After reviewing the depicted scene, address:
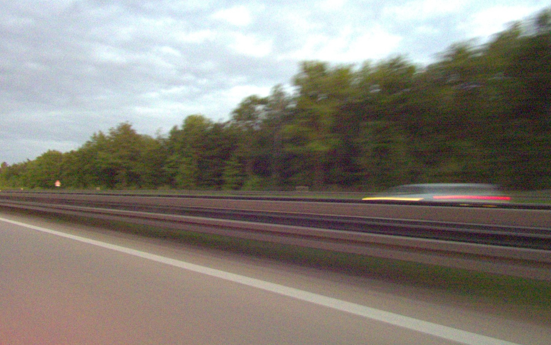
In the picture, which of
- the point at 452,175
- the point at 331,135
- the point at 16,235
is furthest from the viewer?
the point at 331,135

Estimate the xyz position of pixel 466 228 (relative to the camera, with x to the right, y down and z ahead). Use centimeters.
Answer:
(316, 90, 587)

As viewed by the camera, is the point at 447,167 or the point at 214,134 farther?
the point at 214,134

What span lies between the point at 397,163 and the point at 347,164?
12011 mm

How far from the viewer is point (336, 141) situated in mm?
49958

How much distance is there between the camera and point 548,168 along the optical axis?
3284 centimetres

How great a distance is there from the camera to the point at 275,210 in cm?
638

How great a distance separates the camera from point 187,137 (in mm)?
70423

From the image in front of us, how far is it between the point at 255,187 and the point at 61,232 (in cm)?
4608

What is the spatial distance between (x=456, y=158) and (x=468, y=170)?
1.72 m

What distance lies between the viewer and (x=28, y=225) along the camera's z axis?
1368cm

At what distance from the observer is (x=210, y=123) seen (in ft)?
229

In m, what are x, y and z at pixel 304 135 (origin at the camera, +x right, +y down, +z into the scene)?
(3.72, -4.58, 45.02)

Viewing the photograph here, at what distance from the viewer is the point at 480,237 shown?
19.5 feet

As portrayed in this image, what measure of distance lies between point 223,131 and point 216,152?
4.19 meters

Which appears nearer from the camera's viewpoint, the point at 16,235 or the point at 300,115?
the point at 16,235

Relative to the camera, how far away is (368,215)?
5.24 metres

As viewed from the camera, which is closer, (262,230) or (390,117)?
(262,230)

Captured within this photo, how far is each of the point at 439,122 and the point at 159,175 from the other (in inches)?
2202

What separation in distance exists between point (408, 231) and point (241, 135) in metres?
54.1

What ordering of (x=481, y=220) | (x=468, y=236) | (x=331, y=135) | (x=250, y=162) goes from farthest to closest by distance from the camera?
(x=250, y=162), (x=331, y=135), (x=468, y=236), (x=481, y=220)

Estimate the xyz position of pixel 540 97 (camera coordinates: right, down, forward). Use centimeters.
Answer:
(2510, -692, 3428)

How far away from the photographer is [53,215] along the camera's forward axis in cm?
1592
